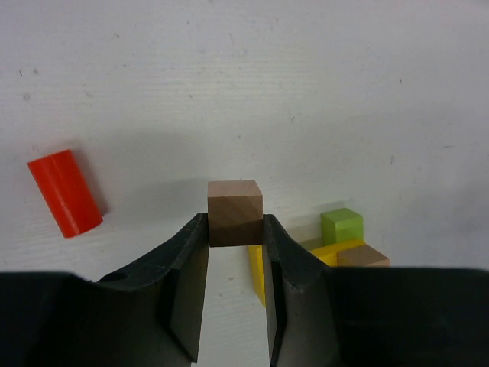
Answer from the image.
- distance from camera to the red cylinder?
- 17.4 centimeters.
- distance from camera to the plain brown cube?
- 13.6 centimeters.
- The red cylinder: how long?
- 4.9 centimeters.
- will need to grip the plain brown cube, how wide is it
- 2.5 centimeters.
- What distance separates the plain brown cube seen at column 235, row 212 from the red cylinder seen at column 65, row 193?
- 10.9 centimeters.
